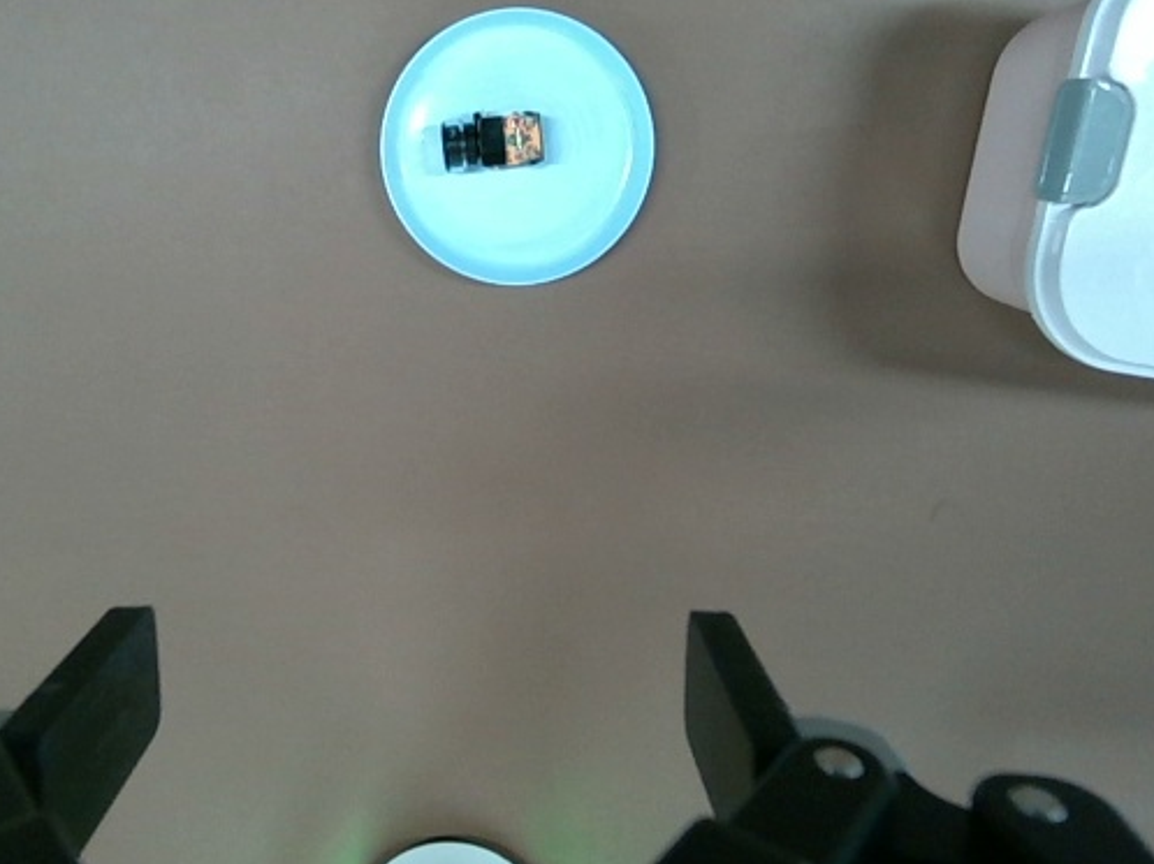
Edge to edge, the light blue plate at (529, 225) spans 7.3 inches.
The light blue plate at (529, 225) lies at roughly 24.8 inches from the camera.
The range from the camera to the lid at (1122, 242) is 19.0 inches.
